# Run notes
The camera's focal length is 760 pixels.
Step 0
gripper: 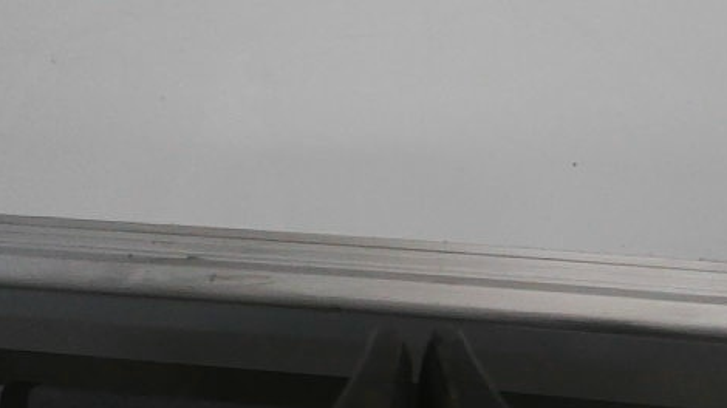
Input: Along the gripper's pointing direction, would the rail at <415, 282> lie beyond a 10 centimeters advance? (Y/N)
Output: N
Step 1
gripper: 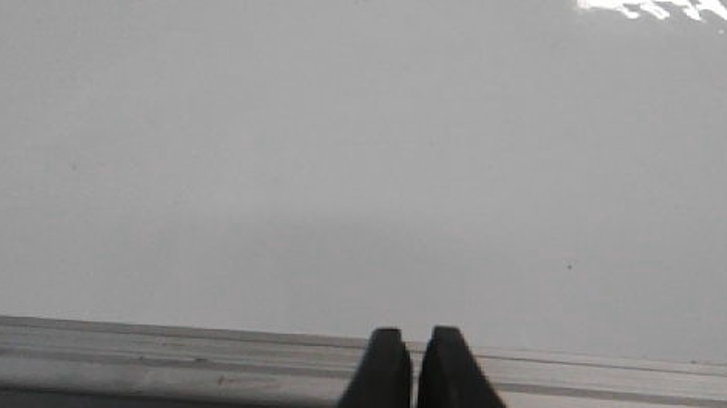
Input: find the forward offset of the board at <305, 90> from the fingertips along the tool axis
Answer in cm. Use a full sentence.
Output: The board at <305, 90> lies ahead of the gripper tips, along the gripper axis, by 12.7 centimeters.
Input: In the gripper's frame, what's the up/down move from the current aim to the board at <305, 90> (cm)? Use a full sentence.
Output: The up/down move of the end effector in its own frame that lines it up with the board at <305, 90> is 1.3 centimeters up.
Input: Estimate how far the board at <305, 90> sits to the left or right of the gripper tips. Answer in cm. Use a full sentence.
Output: Lining my fingers up with the board at <305, 90> takes a sideways move of 3.1 centimeters left.
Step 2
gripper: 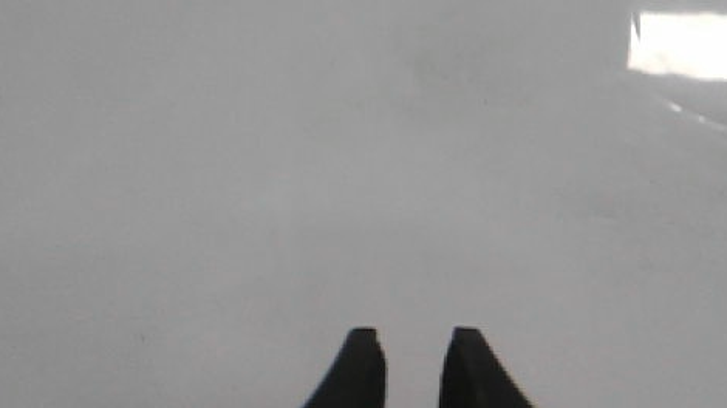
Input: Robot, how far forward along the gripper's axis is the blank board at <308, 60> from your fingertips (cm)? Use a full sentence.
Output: Looking down the gripper's axis, the fingertips are behind the blank board at <308, 60> by 15.9 centimeters.
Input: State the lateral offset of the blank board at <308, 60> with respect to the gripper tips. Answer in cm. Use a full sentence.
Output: The TCP must translate sideways to align with the blank board at <308, 60>, by 3.4 centimeters left.
